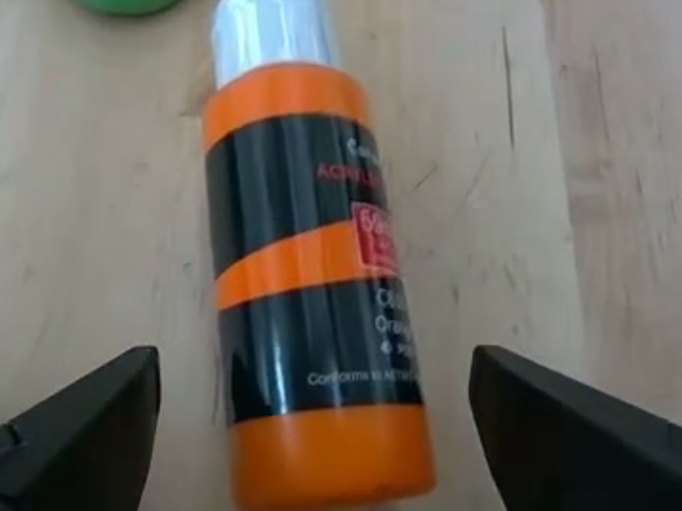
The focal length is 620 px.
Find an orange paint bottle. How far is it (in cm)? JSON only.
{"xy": [313, 294], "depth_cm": 9.5}
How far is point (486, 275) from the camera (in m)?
0.133
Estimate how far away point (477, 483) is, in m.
0.117
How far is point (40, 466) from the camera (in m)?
0.064
